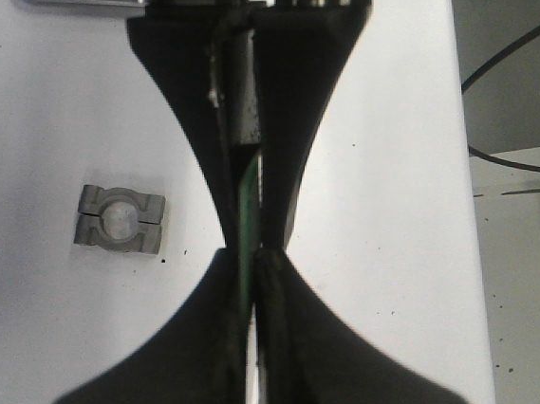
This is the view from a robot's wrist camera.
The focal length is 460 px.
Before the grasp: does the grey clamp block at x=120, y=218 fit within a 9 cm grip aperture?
yes
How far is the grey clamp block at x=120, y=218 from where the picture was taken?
around 303 mm
